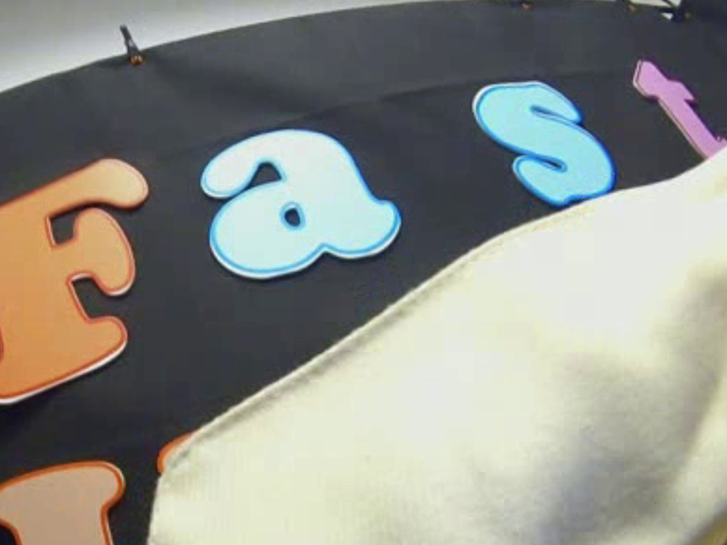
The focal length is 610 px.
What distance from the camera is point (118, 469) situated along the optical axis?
52.0 centimetres

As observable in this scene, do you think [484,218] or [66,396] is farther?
[484,218]

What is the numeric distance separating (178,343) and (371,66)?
53.8 centimetres

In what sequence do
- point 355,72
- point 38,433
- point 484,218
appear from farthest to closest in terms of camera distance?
point 355,72
point 484,218
point 38,433

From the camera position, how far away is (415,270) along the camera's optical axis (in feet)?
2.173

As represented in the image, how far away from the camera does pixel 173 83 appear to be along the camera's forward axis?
821 millimetres

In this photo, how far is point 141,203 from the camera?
69.9 centimetres

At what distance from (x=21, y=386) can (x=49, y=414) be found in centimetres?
5.4

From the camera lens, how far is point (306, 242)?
2.206 ft

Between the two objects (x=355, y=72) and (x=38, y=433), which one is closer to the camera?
(x=38, y=433)

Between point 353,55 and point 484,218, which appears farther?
point 353,55

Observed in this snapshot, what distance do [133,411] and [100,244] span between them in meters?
0.242

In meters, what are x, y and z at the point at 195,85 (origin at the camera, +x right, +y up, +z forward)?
(-0.216, 0.313, 0.818)

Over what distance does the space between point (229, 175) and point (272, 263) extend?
0.153 meters

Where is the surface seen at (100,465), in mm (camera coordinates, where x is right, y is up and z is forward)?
(-251, -217, 517)

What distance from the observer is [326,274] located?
25.63 inches

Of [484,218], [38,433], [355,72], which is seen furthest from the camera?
[355,72]

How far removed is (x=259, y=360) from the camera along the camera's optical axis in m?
0.592

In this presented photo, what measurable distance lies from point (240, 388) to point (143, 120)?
459mm

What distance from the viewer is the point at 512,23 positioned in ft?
2.994

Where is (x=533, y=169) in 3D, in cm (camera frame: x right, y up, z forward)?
(22.6, 14.9, 73.8)

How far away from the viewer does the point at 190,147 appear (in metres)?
0.750

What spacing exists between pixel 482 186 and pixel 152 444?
50.9cm
